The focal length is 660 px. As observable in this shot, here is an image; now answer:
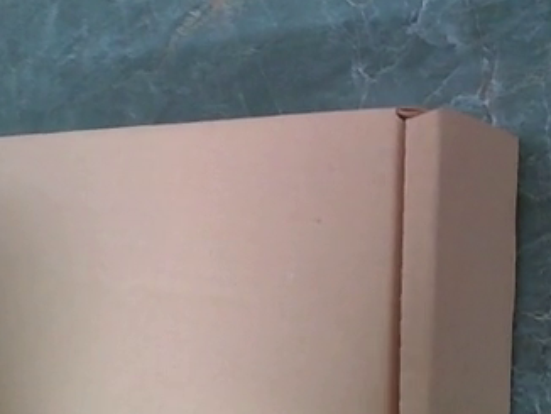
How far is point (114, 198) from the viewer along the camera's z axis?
0.150 meters

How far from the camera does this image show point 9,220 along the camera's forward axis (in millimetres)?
175

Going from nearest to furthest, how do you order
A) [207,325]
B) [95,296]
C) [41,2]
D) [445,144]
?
[445,144]
[207,325]
[95,296]
[41,2]

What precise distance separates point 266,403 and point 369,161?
0.158ft

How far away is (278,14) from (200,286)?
0.080m

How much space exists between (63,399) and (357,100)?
3.83 inches

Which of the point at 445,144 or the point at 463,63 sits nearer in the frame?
the point at 445,144

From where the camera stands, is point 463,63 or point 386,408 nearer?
point 386,408

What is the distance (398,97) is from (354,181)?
1.88 inches

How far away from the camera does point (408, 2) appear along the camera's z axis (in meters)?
0.150

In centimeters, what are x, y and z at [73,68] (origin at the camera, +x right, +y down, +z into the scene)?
(-6.6, -4.6, 23.2)

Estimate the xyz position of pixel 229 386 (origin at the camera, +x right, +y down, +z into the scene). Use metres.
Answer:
(-0.009, 0.034, 0.127)

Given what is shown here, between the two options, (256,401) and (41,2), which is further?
(41,2)

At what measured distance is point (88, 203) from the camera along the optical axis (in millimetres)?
155

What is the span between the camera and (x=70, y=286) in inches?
6.25

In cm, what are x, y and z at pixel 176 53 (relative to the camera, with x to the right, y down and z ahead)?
(-2.8, -4.5, 20.0)

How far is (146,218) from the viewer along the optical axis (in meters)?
0.143

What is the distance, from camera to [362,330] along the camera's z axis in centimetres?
10.9

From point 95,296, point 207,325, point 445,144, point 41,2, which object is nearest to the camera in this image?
point 445,144

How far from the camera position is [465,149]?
111mm

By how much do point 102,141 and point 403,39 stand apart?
0.234ft

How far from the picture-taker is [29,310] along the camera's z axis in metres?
0.169
